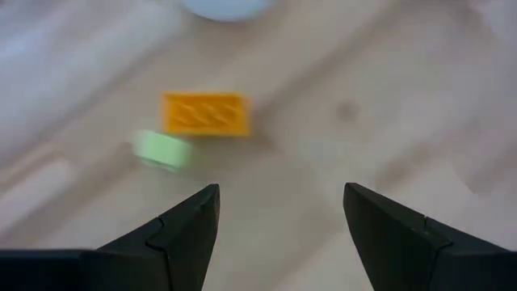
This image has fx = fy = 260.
Q: Can you confirm the jaws are lined up with the green block at pixel (160, 149) to within 4 centimeters? (yes/no)
A: No.
Q: what move, relative to the hand itself, reaches the orange-yellow block at pixel (199, 113)
[centimeters] Just the number. Count right and down and forward as positive.
A: (-5.8, -1.1, 10.4)
Q: Given the gripper's current pointing direction, how far ahead of the fingertips is the green block at pixel (160, 149)? [centimeters] Just the number.
A: 8.1
